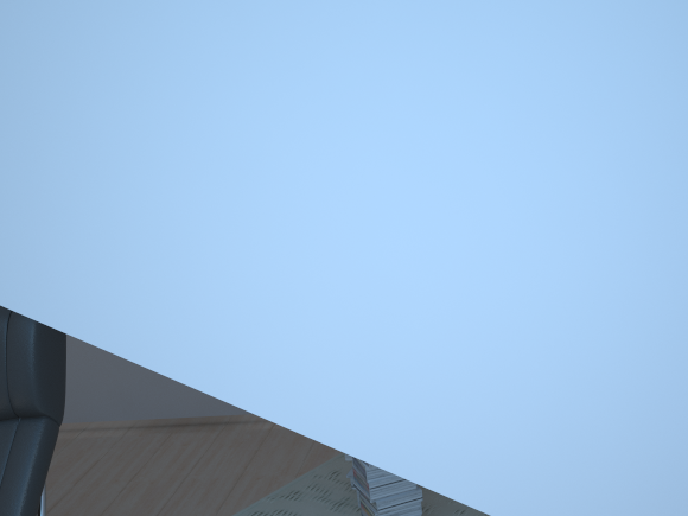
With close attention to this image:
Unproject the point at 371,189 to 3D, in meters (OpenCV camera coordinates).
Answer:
(0.01, -0.02, 0.38)

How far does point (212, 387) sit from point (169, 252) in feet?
0.18

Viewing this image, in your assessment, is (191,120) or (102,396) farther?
(102,396)

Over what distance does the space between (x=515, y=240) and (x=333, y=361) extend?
0.27 feet

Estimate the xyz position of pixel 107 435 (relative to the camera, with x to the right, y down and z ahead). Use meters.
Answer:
(-1.16, 0.88, 5.21)

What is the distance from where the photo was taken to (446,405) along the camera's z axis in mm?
398

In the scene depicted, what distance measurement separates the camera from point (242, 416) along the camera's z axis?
516cm

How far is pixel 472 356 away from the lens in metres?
0.39

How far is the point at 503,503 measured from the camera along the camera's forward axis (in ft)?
1.32

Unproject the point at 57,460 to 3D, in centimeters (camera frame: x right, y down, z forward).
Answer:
(-134, 95, 496)

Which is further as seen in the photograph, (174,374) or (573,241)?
(174,374)

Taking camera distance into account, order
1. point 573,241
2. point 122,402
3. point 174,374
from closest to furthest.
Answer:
1. point 573,241
2. point 174,374
3. point 122,402

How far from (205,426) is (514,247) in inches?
194

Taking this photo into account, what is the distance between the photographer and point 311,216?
1.28ft

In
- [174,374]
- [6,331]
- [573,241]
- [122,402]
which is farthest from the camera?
[122,402]

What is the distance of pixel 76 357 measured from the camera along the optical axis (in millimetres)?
5242

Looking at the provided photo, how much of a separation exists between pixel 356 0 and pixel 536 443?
175mm

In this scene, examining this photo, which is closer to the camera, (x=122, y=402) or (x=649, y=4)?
(x=649, y=4)

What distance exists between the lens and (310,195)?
15.3 inches

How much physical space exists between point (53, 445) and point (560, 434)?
2.38 metres

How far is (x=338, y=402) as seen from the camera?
0.41 metres

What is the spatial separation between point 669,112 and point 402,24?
0.32ft

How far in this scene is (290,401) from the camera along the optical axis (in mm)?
410
